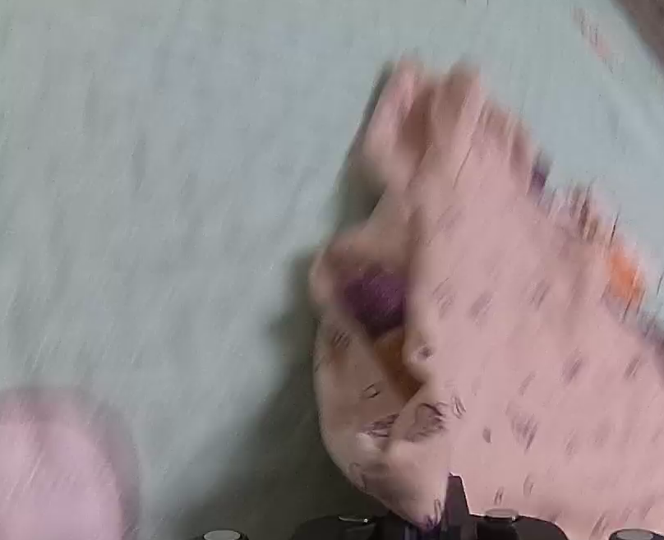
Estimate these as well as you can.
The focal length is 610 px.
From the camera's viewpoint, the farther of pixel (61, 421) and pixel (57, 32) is pixel (57, 32).
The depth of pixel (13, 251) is 6 inches.
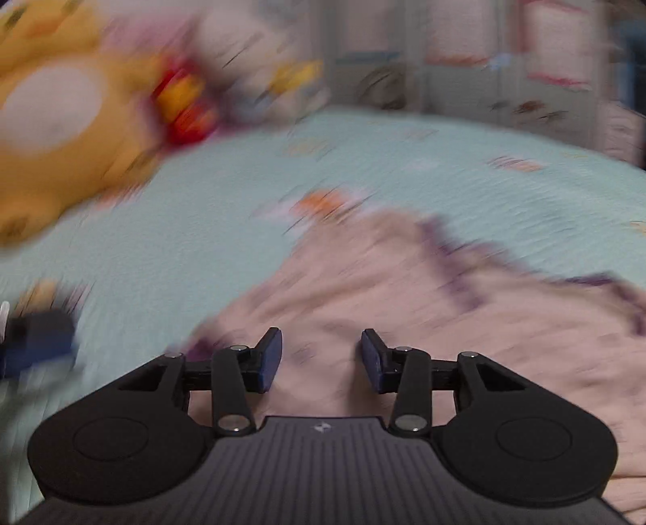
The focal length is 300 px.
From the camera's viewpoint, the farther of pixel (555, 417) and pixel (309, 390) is pixel (309, 390).
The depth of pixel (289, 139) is 30 inches.
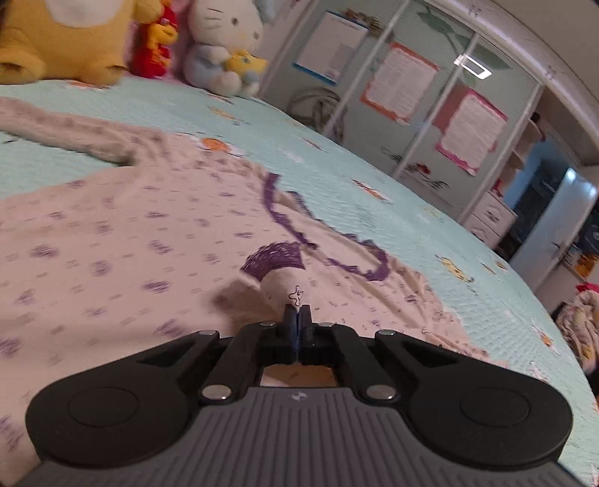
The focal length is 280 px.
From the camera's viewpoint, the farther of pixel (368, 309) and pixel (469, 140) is pixel (469, 140).
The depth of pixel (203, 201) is 11 inches.
